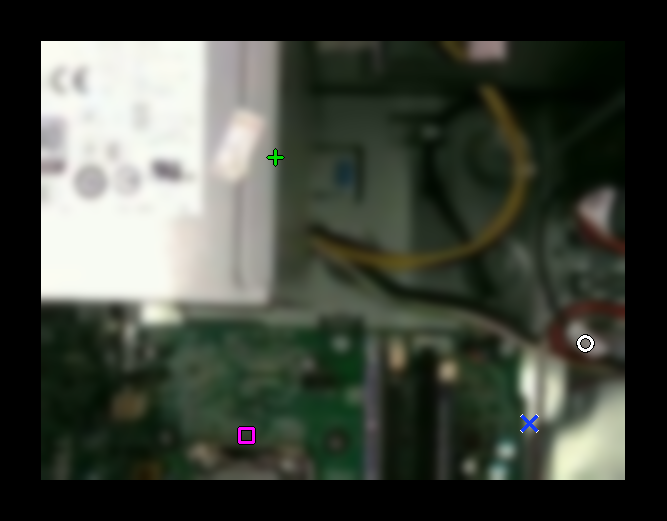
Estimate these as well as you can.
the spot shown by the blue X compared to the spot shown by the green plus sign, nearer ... The spot shown by the green plus sign
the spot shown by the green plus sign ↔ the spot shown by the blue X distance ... 198 mm
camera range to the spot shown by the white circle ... 206 mm
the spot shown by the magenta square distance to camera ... 275 mm
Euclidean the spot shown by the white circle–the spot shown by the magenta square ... 148 mm
